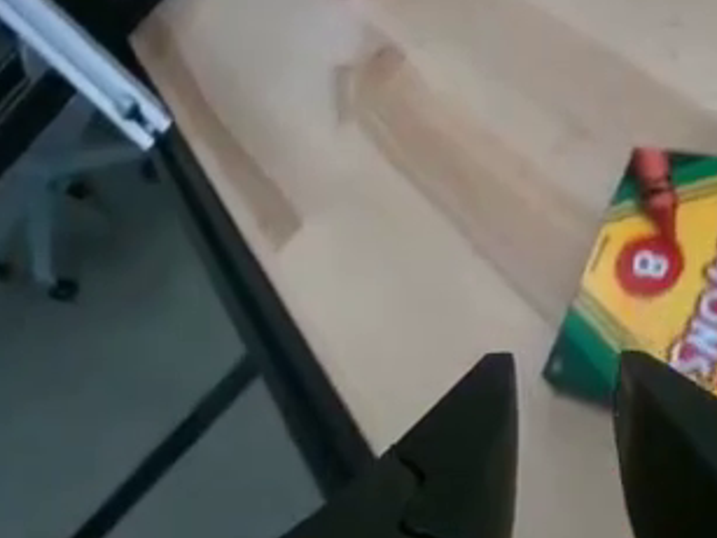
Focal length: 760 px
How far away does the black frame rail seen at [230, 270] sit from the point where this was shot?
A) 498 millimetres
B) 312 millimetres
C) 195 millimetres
B
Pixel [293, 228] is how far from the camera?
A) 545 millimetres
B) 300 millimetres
B
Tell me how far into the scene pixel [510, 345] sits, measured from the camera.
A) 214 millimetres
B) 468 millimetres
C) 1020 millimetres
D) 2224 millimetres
A
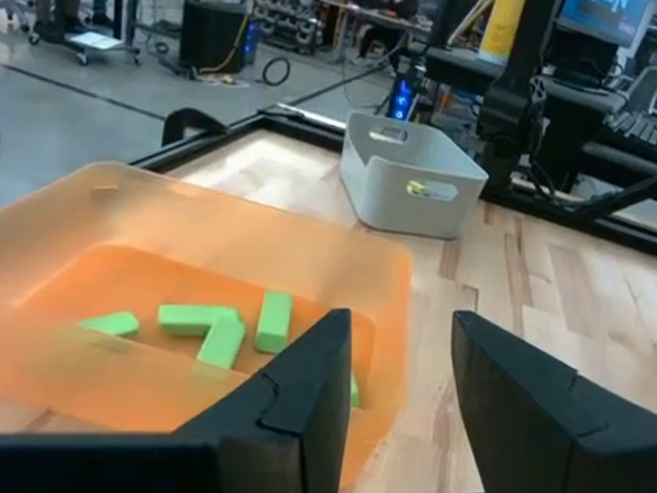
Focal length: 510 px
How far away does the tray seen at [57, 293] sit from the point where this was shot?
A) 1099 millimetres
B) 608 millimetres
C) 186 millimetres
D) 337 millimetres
D
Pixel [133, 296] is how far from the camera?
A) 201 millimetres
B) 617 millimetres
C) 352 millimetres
C
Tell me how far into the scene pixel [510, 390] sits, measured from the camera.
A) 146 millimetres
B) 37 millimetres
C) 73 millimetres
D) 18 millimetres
C
